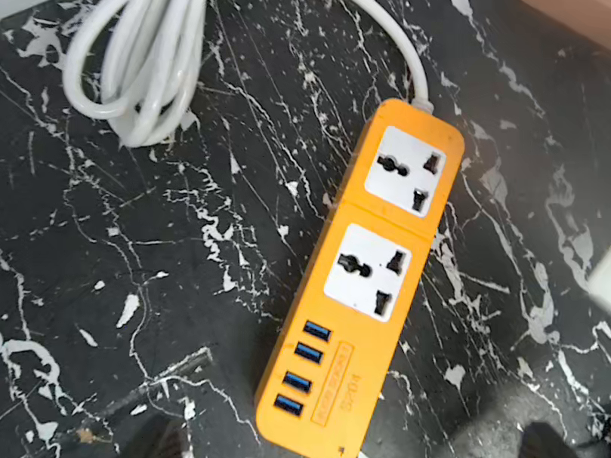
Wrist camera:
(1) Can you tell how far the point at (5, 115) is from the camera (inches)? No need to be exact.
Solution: 10 inches
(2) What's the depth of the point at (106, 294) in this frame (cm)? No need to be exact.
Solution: 25 centimetres
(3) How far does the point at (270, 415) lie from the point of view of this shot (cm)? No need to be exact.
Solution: 23 centimetres
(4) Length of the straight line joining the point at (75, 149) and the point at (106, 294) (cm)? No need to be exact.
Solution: 7 centimetres
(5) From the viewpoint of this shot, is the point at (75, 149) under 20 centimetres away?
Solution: no
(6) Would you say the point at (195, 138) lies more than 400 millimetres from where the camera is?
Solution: no
